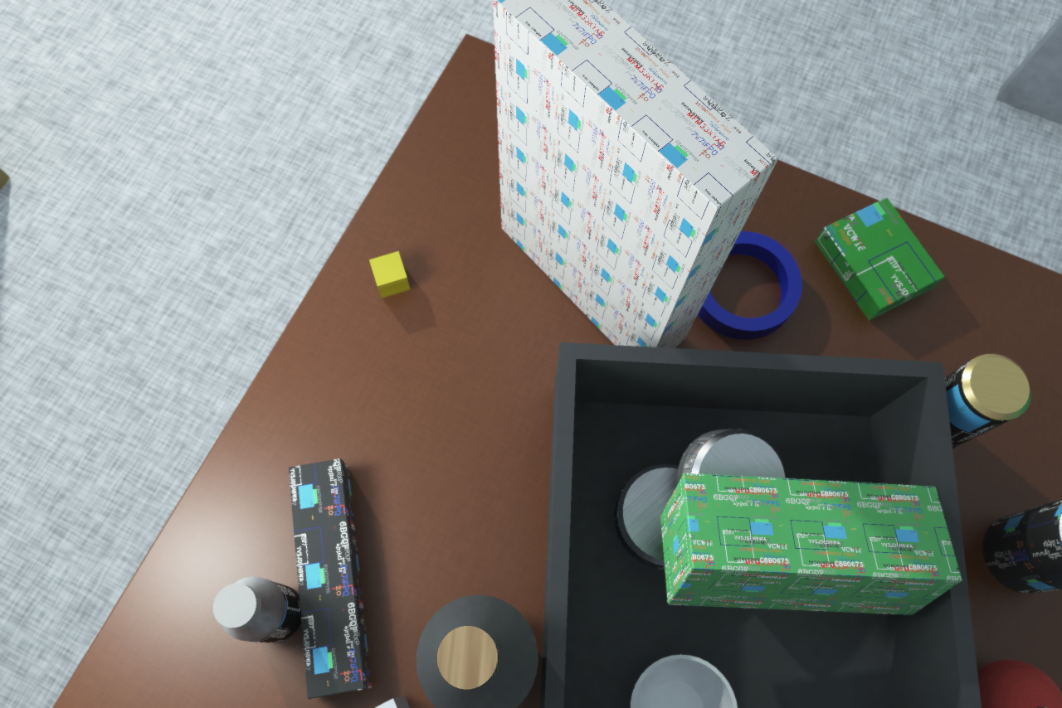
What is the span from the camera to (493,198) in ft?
2.83

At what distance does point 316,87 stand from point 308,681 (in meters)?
1.41

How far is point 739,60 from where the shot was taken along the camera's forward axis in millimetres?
1838

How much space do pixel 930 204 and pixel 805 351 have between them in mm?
1101

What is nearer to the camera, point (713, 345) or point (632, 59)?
point (632, 59)

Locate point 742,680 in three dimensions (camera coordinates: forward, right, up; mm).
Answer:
(714, 173, -267)

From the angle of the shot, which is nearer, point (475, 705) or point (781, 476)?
point (475, 705)

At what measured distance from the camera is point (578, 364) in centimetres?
69.3

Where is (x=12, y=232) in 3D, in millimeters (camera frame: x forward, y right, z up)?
(1681, -998, 234)

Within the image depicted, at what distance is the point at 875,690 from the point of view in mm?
713

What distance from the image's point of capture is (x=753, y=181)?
52.2 centimetres

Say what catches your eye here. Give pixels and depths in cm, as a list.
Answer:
- cube (389,274): 80.3 cm

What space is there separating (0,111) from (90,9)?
0.29 meters

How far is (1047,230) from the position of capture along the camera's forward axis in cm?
171.5

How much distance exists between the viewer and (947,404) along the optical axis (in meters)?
0.69

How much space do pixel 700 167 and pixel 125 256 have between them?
1447mm

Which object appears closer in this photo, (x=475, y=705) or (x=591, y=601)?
(x=475, y=705)

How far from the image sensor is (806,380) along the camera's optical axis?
27.61 inches
